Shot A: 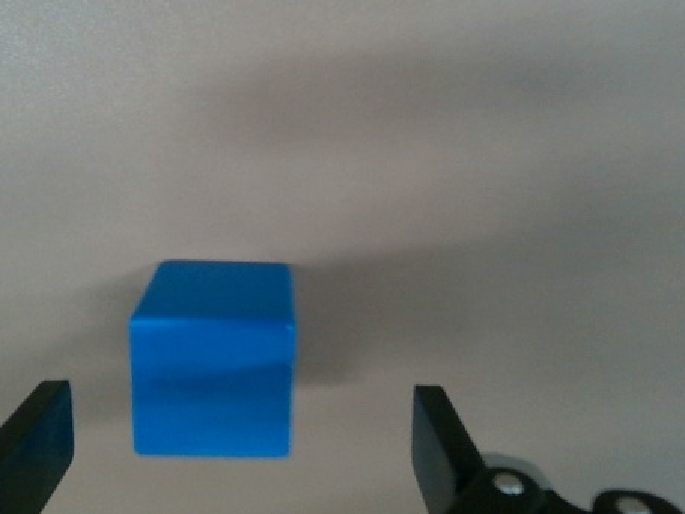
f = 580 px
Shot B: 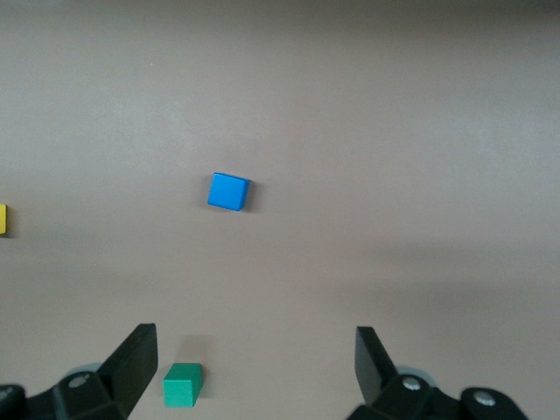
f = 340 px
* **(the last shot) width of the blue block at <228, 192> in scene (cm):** 6
